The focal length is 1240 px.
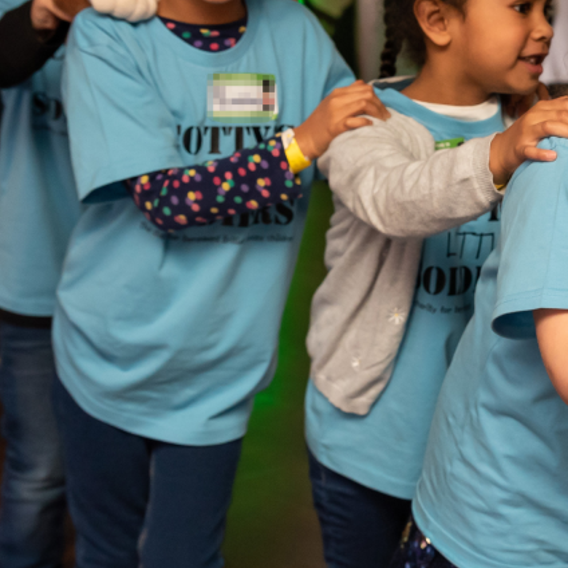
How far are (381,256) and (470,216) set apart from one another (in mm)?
274

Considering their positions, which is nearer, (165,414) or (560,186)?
(560,186)

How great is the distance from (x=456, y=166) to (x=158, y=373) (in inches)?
21.9

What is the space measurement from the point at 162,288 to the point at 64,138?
48 cm

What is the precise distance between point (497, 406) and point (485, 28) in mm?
512

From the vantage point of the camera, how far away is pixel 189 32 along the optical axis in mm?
1627

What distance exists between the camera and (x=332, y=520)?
5.38 ft

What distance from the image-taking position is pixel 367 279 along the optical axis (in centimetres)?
155

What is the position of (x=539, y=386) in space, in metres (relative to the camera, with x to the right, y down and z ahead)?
(0.26, 0.10, 1.25)

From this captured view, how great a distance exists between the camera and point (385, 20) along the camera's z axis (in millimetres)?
1749

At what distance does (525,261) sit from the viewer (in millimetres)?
1112

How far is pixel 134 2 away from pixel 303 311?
2531 mm

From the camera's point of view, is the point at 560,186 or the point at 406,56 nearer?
the point at 560,186

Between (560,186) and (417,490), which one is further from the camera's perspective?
(417,490)

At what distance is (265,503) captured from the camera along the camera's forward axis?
2.68m

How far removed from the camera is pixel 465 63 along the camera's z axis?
1.56m

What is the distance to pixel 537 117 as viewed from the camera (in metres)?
1.19

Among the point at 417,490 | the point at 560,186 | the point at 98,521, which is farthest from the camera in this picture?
the point at 98,521

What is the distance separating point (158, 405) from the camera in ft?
5.43

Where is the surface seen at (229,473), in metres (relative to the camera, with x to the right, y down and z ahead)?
(-0.07, 0.26, 1.71)

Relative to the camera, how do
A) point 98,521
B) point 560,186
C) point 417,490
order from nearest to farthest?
1. point 560,186
2. point 417,490
3. point 98,521

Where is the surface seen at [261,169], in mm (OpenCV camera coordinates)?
(-27, -138, 1482)

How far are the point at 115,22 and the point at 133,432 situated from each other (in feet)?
1.77
